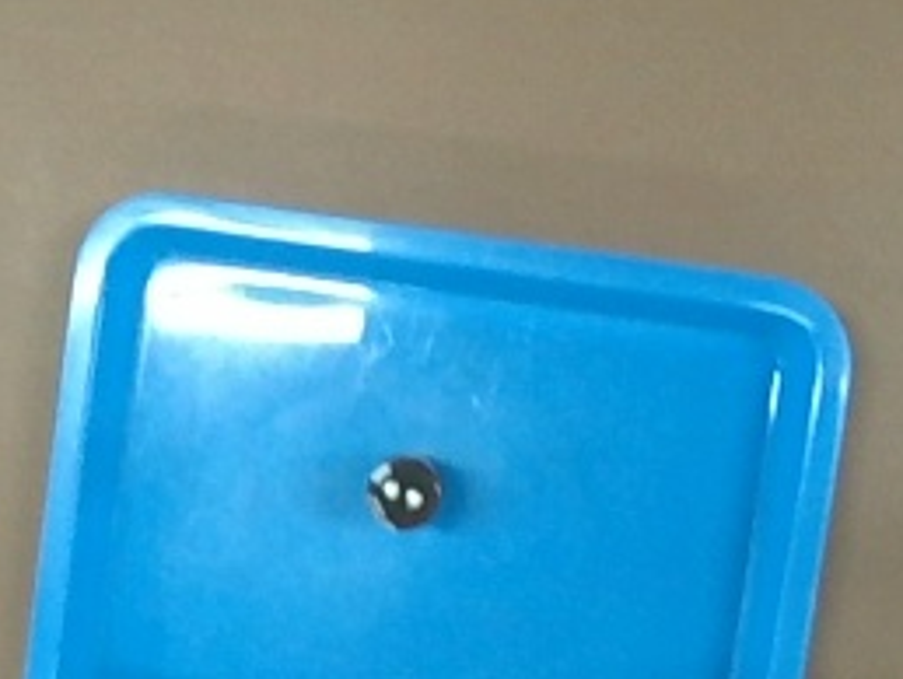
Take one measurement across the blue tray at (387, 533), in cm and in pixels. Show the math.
Real span ≈ 33.7 cm
Endpoints: (51, 484), (816, 597)
Span in pixels = √((816 − 51)² + (597 − 484)²) = 773 px
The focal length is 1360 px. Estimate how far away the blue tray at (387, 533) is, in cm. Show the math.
Distance = focal length × real span / span in pixels = 1360 × 33.7 / 773 = 59.3 cm
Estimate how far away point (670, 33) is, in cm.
59.9
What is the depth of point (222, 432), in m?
0.61
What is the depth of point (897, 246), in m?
0.60
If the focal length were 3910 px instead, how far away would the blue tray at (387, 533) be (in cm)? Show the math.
Distance = focal length × real span / span in pixels = 3910 × 33.7 / 773 = 170.5 cm
